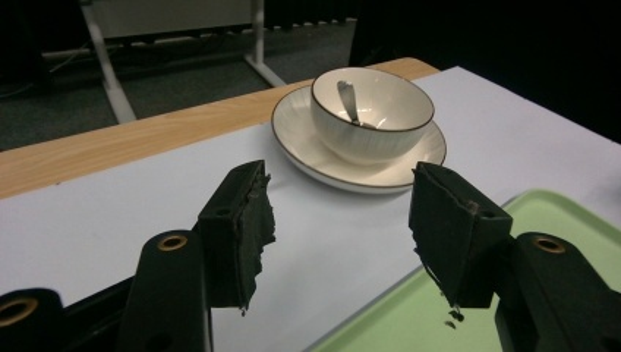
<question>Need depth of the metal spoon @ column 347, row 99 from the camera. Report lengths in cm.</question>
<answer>33.6 cm.</answer>
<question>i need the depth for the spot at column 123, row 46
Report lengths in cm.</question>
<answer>180.5 cm.</answer>
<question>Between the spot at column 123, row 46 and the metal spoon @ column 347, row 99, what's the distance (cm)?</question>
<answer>195.6 cm.</answer>
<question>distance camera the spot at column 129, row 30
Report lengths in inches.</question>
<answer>55.9 in.</answer>
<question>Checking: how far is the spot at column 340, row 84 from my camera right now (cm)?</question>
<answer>32.9 cm.</answer>
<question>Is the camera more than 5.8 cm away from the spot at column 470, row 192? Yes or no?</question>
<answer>Yes.</answer>
